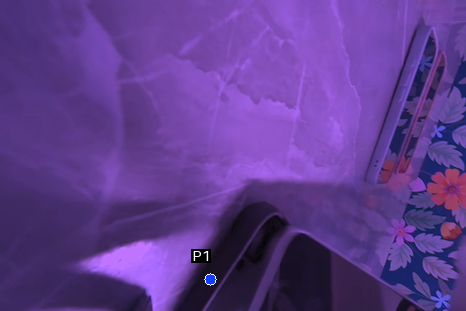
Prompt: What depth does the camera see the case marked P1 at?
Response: 0.112 m

